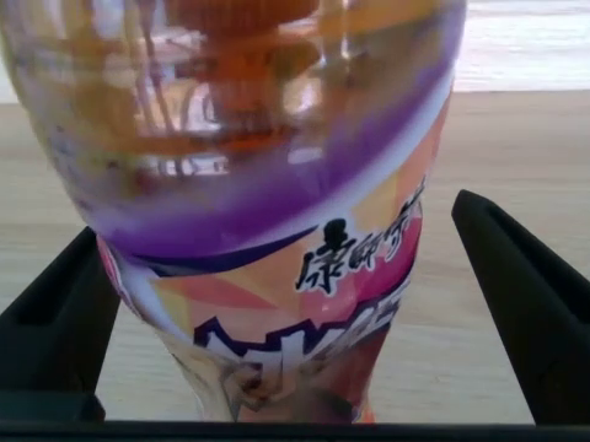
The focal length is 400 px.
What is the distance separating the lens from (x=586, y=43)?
0.359 metres

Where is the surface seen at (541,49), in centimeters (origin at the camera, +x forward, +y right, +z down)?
(36.6, 21.8, -15.3)

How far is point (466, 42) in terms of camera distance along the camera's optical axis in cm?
36.7

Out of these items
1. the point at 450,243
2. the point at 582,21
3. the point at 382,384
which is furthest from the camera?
the point at 582,21

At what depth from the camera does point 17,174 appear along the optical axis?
0.329 m

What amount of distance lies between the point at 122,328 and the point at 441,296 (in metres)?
0.173

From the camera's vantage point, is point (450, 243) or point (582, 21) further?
point (582, 21)

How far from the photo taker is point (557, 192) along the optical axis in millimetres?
286

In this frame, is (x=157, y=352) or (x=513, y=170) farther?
(x=513, y=170)

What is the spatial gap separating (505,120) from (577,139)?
0.055 metres

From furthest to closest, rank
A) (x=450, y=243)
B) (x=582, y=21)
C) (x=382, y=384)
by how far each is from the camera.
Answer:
1. (x=582, y=21)
2. (x=450, y=243)
3. (x=382, y=384)

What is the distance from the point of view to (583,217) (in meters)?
0.268

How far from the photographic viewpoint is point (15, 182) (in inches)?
12.65

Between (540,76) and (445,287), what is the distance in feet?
0.902

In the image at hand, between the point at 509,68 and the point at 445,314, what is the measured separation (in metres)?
0.281

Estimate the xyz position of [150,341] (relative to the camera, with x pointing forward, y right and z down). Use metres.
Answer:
(0.203, -0.076, 0.063)

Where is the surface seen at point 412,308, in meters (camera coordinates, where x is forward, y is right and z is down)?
(0.216, 0.062, 0.047)

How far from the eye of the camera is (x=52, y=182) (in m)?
0.318

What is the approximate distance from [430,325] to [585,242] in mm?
123

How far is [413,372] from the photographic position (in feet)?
0.622

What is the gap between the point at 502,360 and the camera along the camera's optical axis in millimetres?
194

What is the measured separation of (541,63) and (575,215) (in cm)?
18.0

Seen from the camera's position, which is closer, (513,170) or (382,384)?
(382,384)
